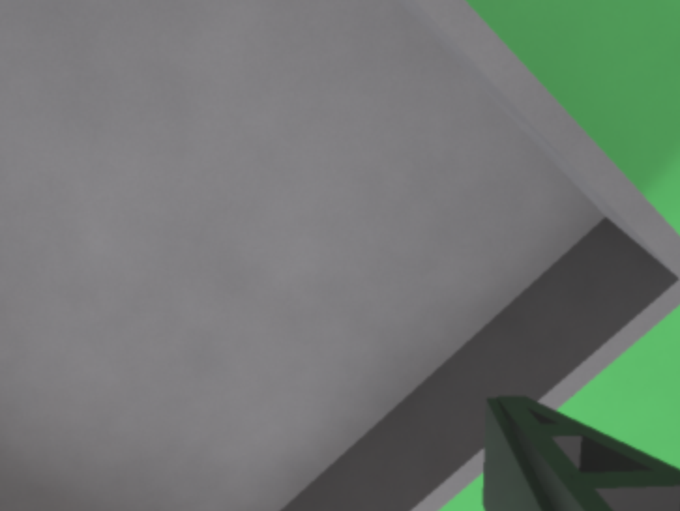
[request] is the spot at pixel 617,272 closer than 0.1 metres to the camera
[reply] nope
[request] is the spot at pixel 514,85 closer than 0.3 metres to the camera
[reply] yep
[request] is the tray near 167,240 closer than 0.1 metres to the camera
[reply] nope
[request] is the spot at pixel 255,238 closer than 0.37 metres to the camera
[reply] yep
[request] is the spot at pixel 340,173 closer than 0.14 metres to the camera
[reply] nope
[request] is the spot at pixel 527,141 closer than 0.19 metres to the camera
[reply] nope
[request] Next, the distance between the spot at pixel 617,272 and the tray near 167,240. In metres, please. Leave out the unit.
[reply] 0.129
